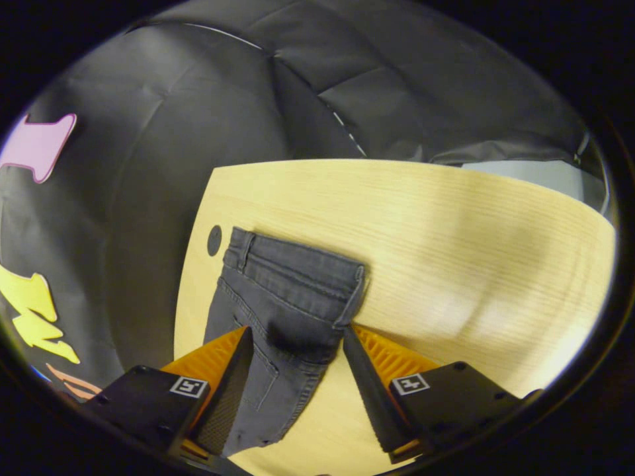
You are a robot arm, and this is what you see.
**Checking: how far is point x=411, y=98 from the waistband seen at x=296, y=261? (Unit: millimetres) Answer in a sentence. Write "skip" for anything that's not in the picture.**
The actual distance between point x=411, y=98 and the waistband seen at x=296, y=261 is close to 728 millimetres.

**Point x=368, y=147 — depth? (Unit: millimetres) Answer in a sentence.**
From where the picture was taken, point x=368, y=147 is about 793 millimetres away.

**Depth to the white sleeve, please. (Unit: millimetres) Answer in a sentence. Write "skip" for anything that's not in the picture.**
skip

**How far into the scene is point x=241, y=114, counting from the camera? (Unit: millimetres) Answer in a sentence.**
In this image, the depth of point x=241, y=114 is roughly 415 millimetres.

